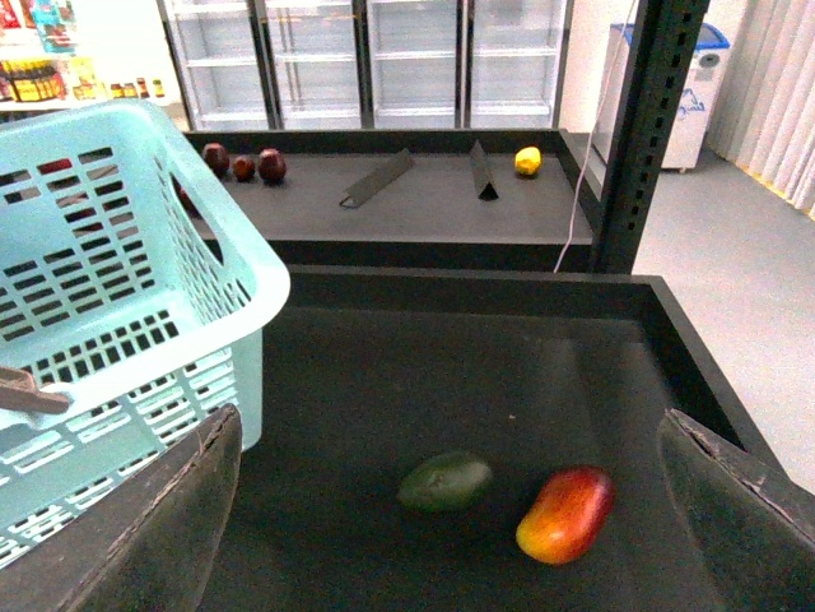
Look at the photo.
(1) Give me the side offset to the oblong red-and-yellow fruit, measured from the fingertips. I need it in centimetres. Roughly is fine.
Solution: Right by 14 cm.
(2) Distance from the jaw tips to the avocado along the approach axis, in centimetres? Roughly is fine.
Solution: Around 28 cm.
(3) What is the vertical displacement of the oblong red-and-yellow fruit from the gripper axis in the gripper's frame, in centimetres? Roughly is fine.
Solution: Down by 32 cm.
